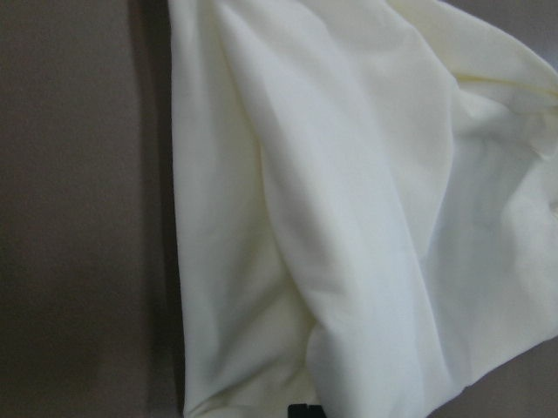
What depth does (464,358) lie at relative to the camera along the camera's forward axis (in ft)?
0.865

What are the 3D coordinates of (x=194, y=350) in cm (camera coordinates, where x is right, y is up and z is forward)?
(-3.3, -5.5, 16.1)

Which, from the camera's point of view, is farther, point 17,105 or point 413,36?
point 413,36

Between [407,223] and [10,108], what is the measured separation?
0.199m

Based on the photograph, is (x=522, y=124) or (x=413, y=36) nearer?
(x=413, y=36)

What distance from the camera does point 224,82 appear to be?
0.174 metres

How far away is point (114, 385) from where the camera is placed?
14.2 cm

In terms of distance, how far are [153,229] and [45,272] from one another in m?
0.038

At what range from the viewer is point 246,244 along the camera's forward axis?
0.565ft

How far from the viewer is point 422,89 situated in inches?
9.74

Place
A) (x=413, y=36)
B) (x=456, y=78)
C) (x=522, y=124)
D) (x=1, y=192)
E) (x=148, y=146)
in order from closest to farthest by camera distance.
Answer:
(x=1, y=192), (x=148, y=146), (x=413, y=36), (x=456, y=78), (x=522, y=124)

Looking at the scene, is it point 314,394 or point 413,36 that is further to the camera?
point 413,36

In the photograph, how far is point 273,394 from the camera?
0.165 m

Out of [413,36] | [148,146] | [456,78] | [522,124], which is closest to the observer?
[148,146]

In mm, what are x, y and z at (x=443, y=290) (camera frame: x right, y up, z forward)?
(106, -51, 262)

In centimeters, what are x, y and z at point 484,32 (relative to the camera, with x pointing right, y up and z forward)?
(13.3, 11.7, 26.3)

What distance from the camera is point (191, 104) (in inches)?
6.60

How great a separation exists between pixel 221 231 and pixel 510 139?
23.4 centimetres

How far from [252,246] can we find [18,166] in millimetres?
89

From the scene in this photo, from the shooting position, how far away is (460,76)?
0.266 m

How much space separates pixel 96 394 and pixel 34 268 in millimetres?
48

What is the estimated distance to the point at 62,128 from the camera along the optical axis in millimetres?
137

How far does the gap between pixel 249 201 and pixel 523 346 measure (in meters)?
0.239
